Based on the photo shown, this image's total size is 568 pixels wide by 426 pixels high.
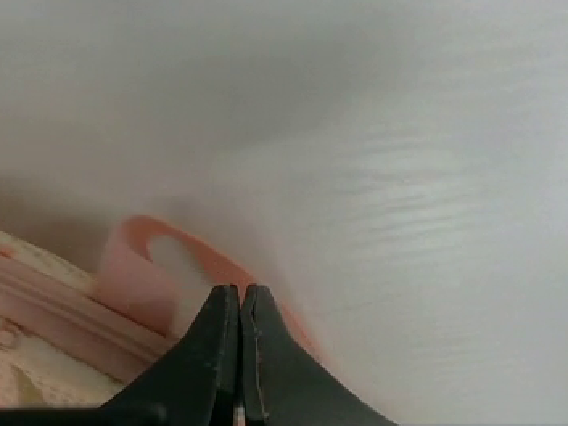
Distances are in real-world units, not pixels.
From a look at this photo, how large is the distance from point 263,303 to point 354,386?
0.343ft

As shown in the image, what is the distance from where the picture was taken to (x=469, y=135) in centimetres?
17.4

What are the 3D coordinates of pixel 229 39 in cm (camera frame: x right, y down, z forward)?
(-1.5, -4.6, 16.6)

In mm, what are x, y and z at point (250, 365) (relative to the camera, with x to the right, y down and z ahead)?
(-5, 23, 96)

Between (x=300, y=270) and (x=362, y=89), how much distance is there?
61mm

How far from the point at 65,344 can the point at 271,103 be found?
0.08 metres

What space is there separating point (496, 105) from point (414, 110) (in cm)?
2.1

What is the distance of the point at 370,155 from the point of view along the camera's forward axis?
0.18 metres

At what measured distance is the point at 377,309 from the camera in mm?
204

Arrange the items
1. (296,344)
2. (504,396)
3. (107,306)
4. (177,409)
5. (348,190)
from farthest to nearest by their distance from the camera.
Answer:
(504,396), (348,190), (107,306), (296,344), (177,409)

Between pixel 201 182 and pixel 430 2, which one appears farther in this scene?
pixel 201 182

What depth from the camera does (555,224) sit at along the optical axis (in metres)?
0.18

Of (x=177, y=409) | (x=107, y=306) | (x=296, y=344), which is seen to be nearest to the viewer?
(x=177, y=409)

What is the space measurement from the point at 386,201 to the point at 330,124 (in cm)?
2.9

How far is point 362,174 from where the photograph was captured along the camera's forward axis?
18.2 cm

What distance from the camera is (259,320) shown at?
118mm

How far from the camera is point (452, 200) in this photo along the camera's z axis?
183mm

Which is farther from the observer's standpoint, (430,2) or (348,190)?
(348,190)

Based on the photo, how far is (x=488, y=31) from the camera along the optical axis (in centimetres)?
16.0

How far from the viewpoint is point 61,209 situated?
196mm

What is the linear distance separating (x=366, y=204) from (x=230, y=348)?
93 mm

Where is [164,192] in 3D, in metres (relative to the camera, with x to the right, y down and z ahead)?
(-0.036, -0.006, 0.190)

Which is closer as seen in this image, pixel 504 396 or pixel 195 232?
pixel 195 232
